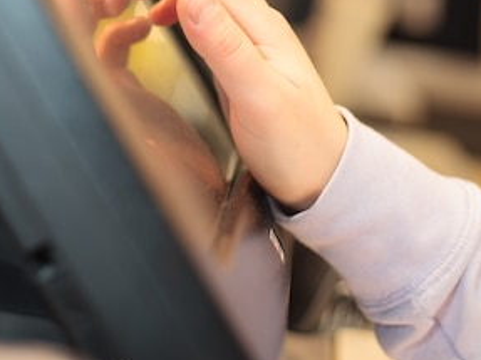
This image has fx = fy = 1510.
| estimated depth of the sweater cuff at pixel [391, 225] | 690 mm |
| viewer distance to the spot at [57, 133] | 496 mm |
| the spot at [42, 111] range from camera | 496 mm |
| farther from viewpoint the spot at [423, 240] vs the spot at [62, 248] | The spot at [423, 240] |
